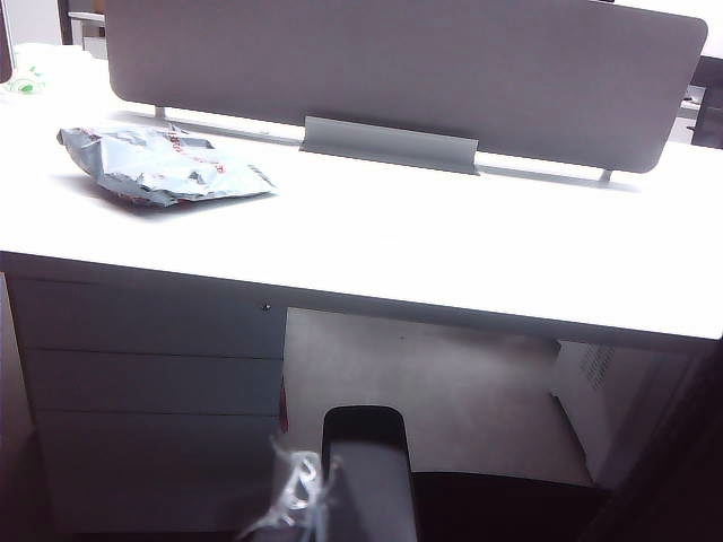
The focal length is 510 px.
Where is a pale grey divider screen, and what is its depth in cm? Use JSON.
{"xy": [397, 78], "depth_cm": 107.2}
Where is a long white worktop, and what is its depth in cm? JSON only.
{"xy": [397, 243], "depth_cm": 66.5}
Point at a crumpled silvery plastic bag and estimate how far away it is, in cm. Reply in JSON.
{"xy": [163, 166], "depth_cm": 69.4}
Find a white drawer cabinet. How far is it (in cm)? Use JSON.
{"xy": [147, 394], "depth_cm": 90.6}
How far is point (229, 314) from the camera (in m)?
0.836
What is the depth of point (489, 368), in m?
1.703
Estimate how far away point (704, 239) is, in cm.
87.2
